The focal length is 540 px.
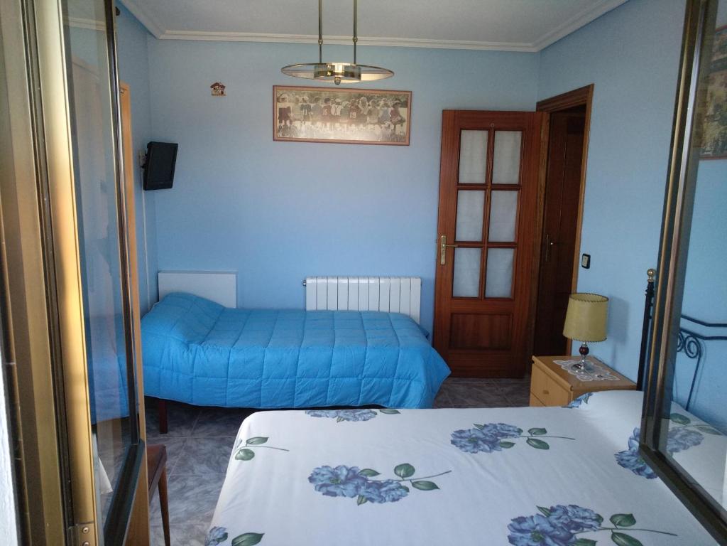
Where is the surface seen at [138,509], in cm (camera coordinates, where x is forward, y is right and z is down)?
(111, -46, 49)

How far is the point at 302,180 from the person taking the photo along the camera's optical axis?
14.0ft

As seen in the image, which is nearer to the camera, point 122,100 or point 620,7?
point 122,100

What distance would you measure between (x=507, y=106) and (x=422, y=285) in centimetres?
158

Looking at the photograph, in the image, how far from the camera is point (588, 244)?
11.1 ft

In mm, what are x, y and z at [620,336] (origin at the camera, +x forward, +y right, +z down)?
(2984, 1426, 352)

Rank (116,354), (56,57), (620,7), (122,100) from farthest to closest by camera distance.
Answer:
1. (620,7)
2. (122,100)
3. (116,354)
4. (56,57)

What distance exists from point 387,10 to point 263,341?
7.31 feet

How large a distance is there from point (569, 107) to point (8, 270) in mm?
3911

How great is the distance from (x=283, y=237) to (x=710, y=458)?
11.8 feet

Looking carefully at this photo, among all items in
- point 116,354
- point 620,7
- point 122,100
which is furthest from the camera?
point 620,7

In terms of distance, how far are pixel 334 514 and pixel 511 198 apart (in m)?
3.16

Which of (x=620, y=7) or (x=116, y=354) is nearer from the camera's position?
(x=116, y=354)

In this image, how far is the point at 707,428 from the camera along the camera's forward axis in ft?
3.62

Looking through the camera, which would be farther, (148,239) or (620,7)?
(148,239)

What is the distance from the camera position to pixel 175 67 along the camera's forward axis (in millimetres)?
4062

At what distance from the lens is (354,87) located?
415 centimetres

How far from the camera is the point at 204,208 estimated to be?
4.23 m

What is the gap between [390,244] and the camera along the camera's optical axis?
4387mm

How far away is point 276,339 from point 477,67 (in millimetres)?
2612

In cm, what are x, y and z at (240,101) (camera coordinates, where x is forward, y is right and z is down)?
(414, -95, -132)

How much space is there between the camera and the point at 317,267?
4.38 m

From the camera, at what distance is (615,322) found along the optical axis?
3031mm
